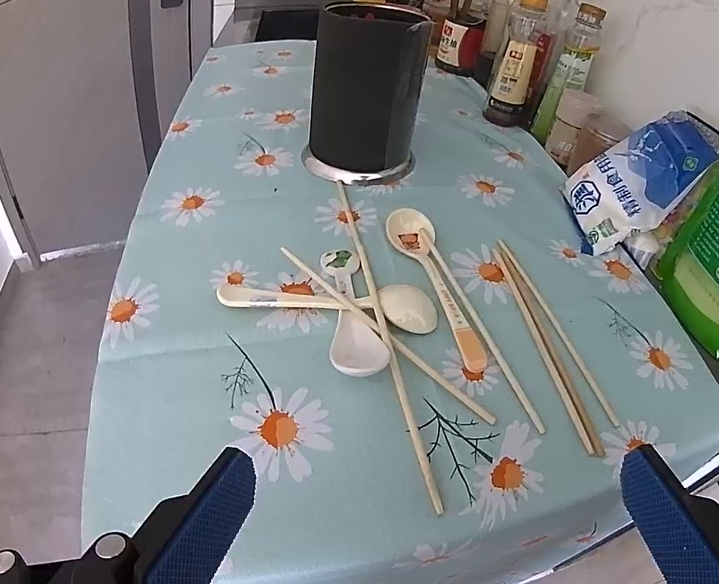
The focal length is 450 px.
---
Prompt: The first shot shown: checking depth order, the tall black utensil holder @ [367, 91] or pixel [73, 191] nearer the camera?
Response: tall black utensil holder @ [367, 91]

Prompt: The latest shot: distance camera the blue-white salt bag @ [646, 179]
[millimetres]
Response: 372

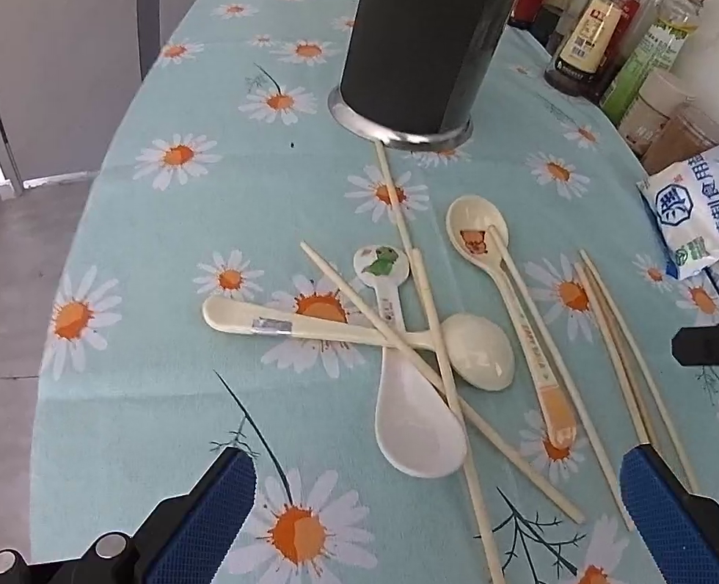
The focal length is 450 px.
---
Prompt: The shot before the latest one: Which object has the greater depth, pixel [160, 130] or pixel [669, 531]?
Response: pixel [160, 130]

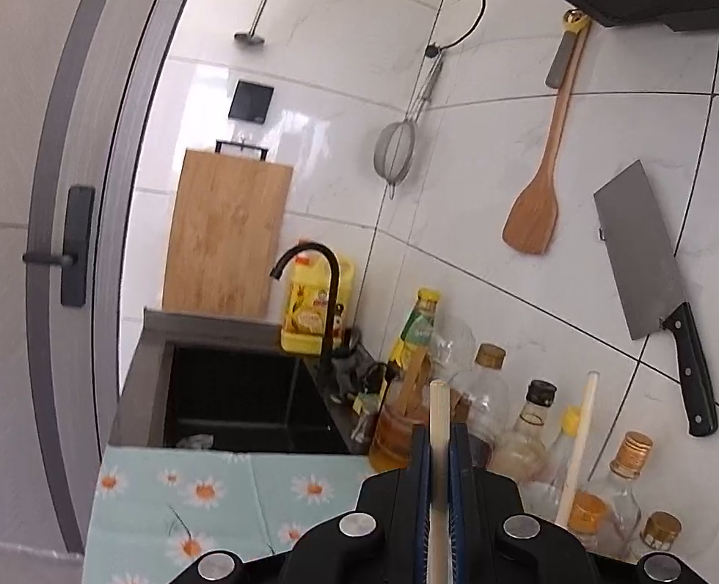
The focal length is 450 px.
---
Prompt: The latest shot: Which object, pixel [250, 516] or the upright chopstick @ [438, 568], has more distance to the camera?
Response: pixel [250, 516]

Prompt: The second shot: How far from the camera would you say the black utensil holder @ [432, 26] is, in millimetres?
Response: 253

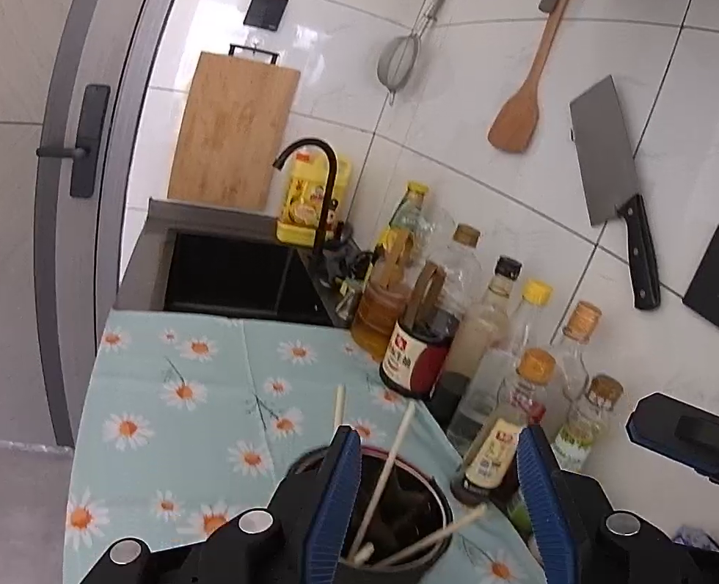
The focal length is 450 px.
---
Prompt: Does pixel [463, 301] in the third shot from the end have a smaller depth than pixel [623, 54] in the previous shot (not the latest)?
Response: yes

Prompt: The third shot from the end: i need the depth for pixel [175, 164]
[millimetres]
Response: 284

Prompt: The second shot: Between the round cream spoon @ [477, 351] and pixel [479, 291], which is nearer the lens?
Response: round cream spoon @ [477, 351]

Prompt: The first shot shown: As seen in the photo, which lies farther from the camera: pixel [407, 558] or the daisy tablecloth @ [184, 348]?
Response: daisy tablecloth @ [184, 348]

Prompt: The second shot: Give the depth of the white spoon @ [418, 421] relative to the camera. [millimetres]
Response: 185

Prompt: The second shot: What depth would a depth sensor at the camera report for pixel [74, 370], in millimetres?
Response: 191

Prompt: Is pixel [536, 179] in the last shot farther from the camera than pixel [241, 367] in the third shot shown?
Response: no

